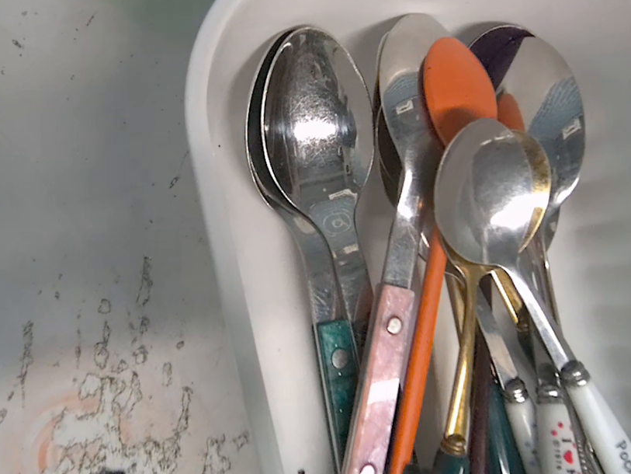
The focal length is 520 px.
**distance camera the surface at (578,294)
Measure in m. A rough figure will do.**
0.24 metres, roughly.

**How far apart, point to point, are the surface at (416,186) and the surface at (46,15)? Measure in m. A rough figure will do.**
Approximately 0.15 metres.

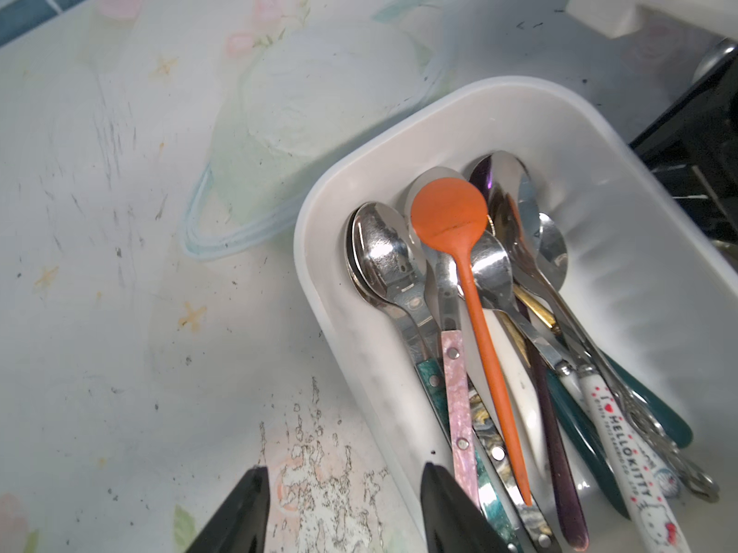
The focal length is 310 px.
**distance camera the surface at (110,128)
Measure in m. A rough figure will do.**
0.27 metres, roughly.

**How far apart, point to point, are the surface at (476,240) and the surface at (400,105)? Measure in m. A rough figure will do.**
Approximately 0.13 metres.

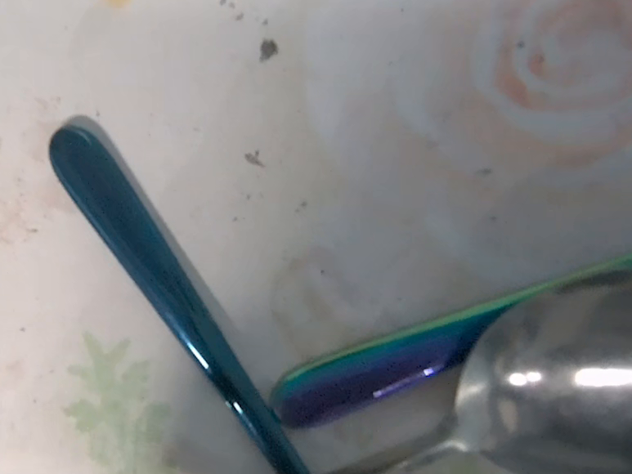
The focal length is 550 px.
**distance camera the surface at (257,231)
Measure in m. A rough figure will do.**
0.11 metres, roughly.

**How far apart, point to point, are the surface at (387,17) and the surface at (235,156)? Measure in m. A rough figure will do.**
Approximately 0.04 metres.

